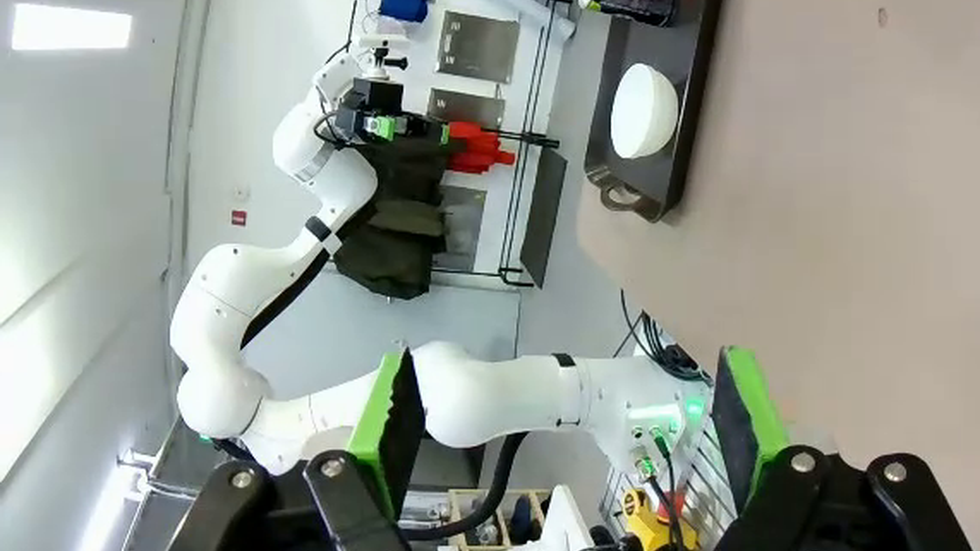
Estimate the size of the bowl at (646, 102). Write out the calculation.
True size ≈ 10.1 cm
Edges: (645, 66), (645, 155)
Size in pixels = 155 - 66 = 89 px
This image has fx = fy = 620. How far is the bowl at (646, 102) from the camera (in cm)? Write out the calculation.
Distance from the camera = focal length * true size / size in pixels = 620 * 10.1 / 89 = 70.4 cm
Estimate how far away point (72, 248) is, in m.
2.420
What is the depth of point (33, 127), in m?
1.967
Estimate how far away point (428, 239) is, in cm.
447.8
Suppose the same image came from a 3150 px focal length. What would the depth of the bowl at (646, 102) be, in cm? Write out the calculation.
Distance from the camera = focal length * true size / size in pixels = 3150 * 10.1 / 89 = 357.5 cm
